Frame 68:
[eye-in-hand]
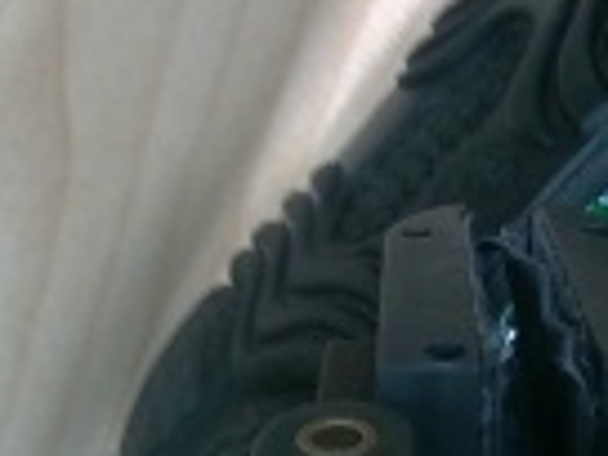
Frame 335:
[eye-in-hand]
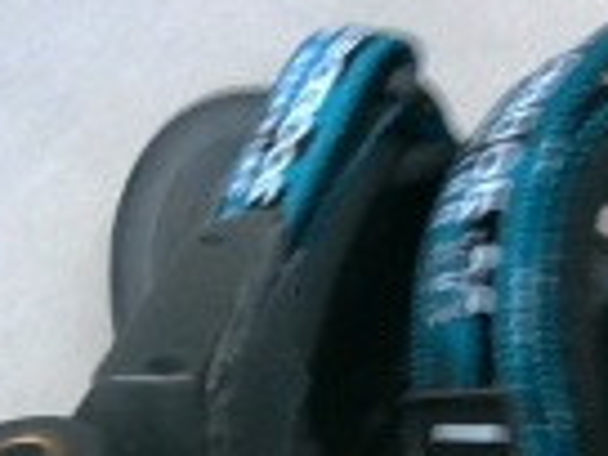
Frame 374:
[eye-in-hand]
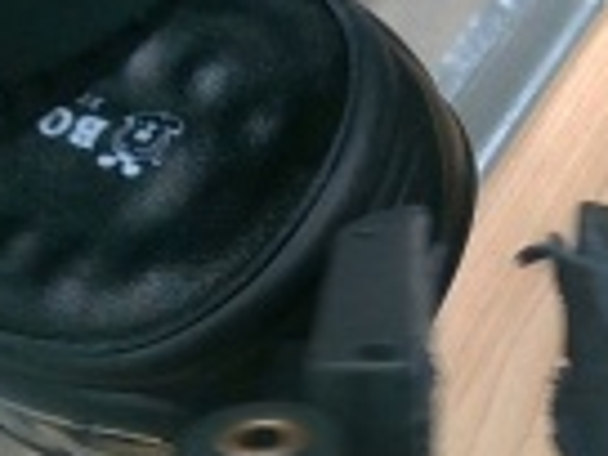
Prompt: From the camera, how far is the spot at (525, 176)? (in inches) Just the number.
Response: 14.3

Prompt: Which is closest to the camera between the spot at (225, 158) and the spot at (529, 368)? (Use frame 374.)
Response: spot at (225, 158)

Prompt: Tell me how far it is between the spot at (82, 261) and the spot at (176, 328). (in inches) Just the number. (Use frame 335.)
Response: 12.8

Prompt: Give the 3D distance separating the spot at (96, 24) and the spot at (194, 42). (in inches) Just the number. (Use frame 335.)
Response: 1.8

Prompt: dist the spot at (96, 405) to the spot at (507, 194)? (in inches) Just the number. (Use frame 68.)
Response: 3.8

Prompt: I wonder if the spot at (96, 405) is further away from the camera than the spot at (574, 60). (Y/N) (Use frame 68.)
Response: Y

